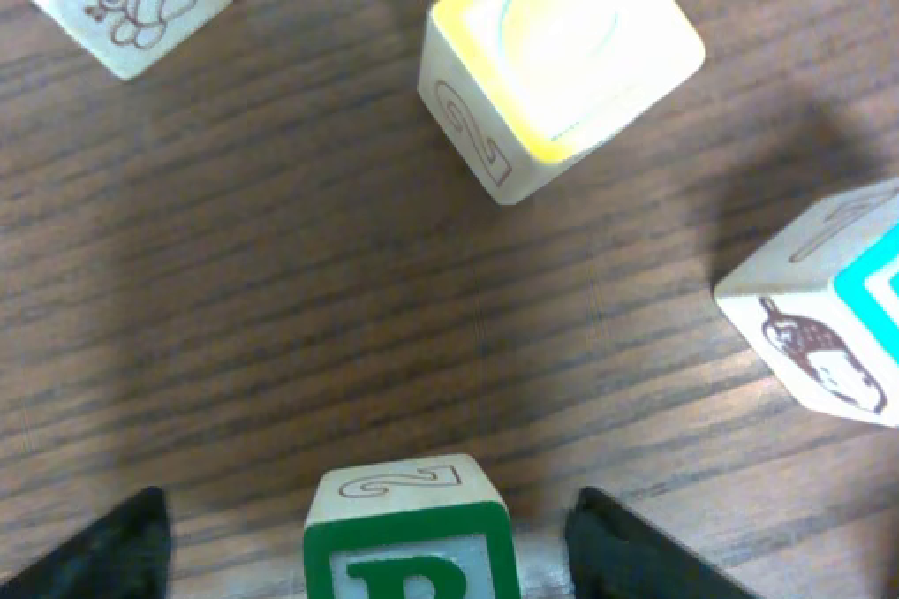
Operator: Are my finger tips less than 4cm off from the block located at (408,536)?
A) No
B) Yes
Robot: B)
